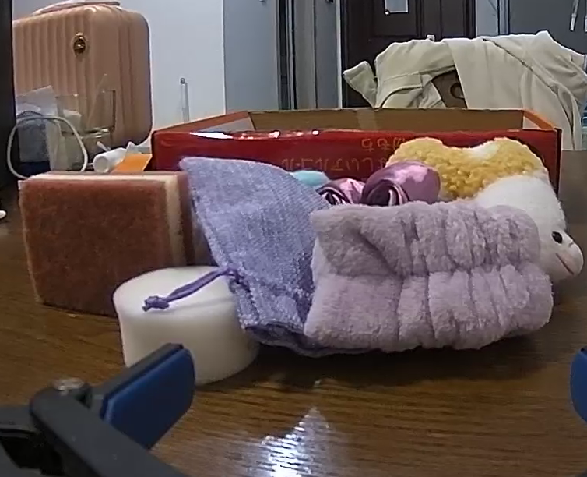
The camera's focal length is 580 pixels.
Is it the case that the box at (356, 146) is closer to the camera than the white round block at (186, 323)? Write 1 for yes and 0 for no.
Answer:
0
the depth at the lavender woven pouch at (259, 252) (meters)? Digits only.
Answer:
0.248
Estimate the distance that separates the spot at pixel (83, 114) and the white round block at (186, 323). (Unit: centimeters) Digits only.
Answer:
67.1
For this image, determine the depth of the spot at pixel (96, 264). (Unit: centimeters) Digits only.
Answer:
28.6
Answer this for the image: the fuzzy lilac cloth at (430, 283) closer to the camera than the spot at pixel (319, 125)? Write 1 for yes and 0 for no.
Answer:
1
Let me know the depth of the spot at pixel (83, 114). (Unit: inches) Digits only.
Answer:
31.3
